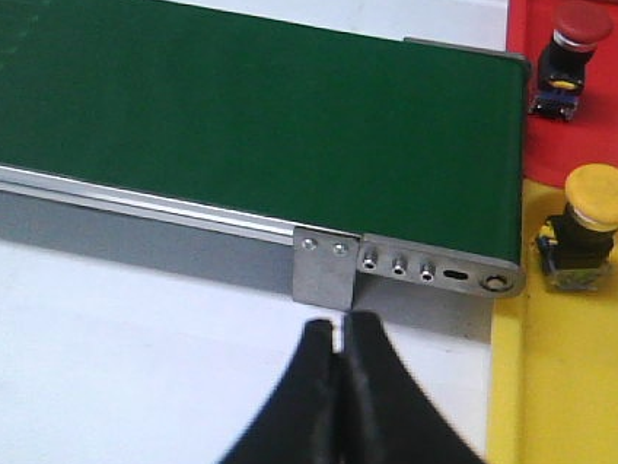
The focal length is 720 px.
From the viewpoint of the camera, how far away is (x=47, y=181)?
1.202 ft

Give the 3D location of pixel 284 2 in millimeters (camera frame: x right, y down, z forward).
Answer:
(-19, -183, 562)

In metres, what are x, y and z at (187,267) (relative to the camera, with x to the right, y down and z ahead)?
(-0.069, 0.020, 0.417)

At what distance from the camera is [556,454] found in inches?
14.01

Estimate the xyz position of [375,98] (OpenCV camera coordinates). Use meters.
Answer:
(0.038, -0.076, 0.404)

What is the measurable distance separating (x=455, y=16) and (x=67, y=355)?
14.89 inches

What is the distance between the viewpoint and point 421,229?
351mm

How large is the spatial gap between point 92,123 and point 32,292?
99mm

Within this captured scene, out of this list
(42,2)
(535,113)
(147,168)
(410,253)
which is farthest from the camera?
(535,113)

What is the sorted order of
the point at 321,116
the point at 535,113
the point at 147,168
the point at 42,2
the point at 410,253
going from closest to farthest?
the point at 410,253
the point at 147,168
the point at 321,116
the point at 42,2
the point at 535,113

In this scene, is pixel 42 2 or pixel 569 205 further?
pixel 42 2

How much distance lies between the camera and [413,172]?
1.221ft

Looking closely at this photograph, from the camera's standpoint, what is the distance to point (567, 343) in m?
0.391

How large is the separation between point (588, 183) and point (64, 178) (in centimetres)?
26.4

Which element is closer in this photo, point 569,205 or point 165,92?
point 569,205

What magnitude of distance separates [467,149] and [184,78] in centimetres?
16.5

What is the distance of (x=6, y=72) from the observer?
407 mm

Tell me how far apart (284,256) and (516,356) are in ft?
0.462

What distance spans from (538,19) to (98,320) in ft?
1.302

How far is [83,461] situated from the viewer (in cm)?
35.1

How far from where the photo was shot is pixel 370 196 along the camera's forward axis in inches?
14.26

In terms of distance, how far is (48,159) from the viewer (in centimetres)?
37.0

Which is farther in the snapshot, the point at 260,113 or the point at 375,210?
the point at 260,113
